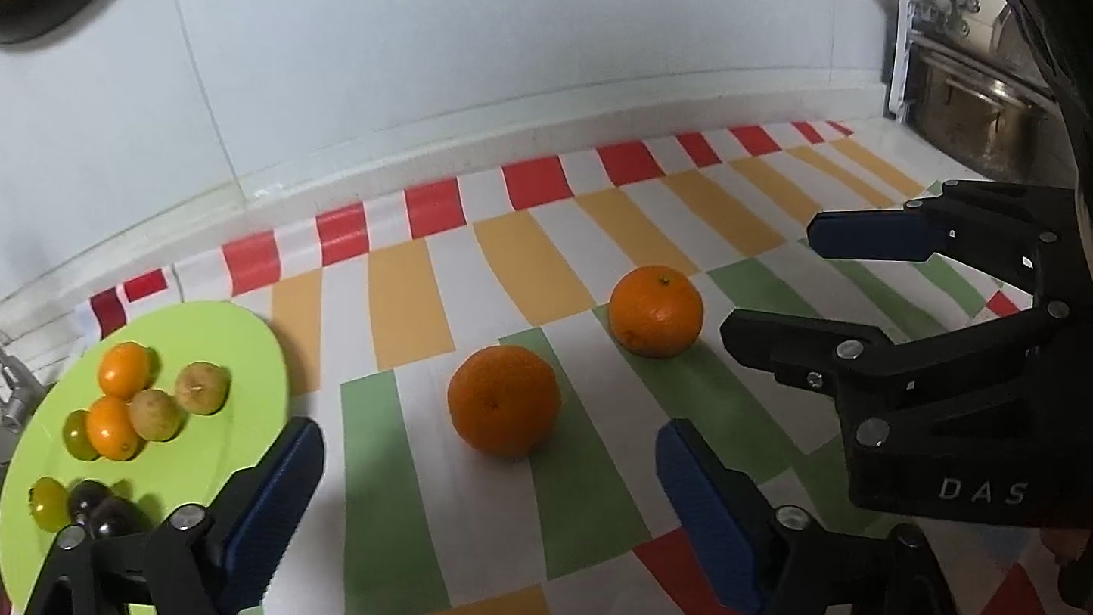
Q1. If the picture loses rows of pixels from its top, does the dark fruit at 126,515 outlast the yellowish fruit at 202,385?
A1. Yes.

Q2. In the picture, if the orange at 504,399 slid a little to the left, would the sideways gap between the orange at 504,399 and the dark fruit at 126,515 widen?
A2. No.

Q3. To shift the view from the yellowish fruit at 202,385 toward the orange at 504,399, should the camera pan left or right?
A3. Right.

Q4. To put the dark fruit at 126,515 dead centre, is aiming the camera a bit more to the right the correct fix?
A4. No.

